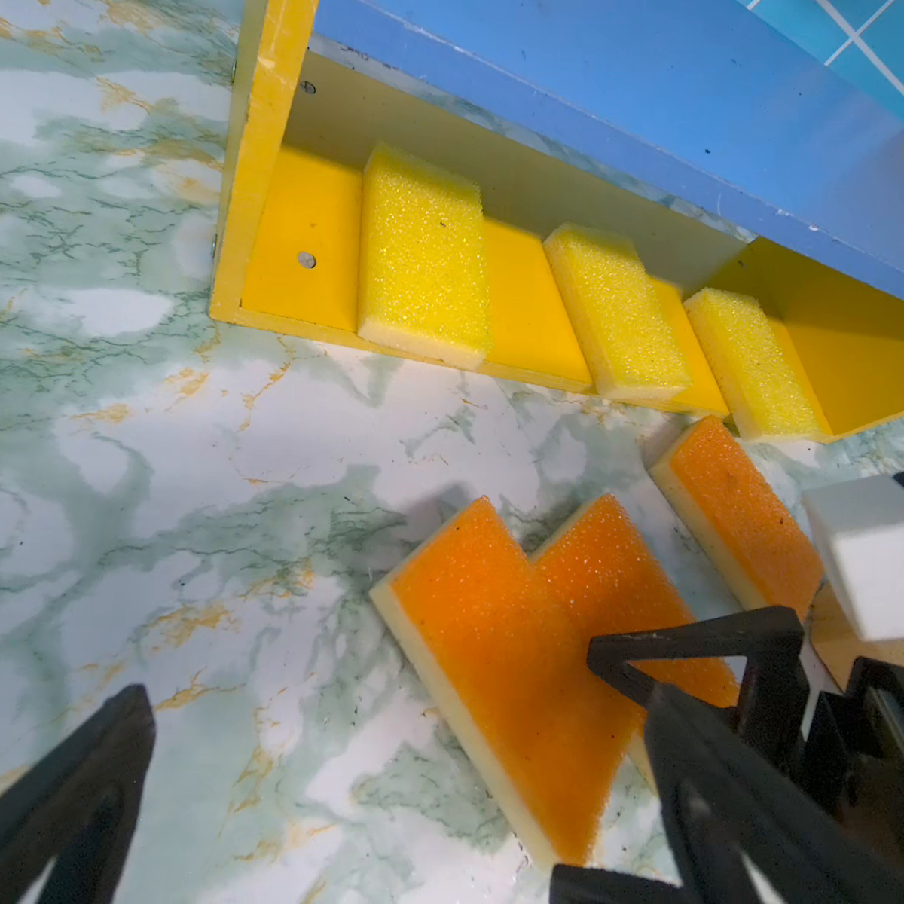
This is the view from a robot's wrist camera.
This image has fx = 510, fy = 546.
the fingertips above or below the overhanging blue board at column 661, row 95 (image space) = below
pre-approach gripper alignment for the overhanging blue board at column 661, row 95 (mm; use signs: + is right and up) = (+106, +106)
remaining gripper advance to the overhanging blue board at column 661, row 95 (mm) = 168
